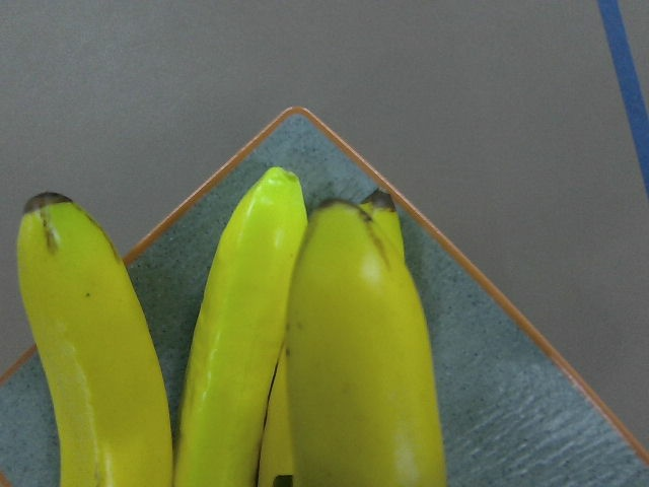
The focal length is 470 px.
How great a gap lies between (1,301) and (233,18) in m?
0.218

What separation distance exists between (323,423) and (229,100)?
19.8 centimetres

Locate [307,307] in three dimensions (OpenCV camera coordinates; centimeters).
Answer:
(-0.6, 2.1, 15.8)

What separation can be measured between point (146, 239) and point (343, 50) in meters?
0.154

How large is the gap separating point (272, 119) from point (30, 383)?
0.585 feet

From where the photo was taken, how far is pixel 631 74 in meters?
0.249

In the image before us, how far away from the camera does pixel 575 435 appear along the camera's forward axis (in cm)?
17.9

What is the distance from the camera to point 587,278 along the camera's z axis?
9.46 inches

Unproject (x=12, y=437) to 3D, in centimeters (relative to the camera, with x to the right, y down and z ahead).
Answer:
(-13.6, 8.4, 20.4)

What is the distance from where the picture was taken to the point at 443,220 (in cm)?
25.3

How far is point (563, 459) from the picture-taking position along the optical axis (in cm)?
17.9

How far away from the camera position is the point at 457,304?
0.639 feet

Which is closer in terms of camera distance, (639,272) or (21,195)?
(639,272)

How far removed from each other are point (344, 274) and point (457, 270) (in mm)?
63

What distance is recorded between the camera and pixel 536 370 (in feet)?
0.607

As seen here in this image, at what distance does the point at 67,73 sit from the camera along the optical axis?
0.291 metres

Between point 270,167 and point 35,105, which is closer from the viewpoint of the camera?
point 270,167

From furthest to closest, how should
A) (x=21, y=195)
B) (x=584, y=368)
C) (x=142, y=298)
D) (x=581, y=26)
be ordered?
(x=21, y=195)
(x=581, y=26)
(x=584, y=368)
(x=142, y=298)

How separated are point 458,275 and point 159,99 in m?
0.203

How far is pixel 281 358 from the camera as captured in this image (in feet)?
0.626

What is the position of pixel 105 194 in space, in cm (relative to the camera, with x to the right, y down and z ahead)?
(-12.9, -3.0, 27.9)

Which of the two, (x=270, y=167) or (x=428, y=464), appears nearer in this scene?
(x=428, y=464)

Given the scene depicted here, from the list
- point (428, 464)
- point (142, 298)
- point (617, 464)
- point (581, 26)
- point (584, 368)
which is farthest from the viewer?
point (581, 26)
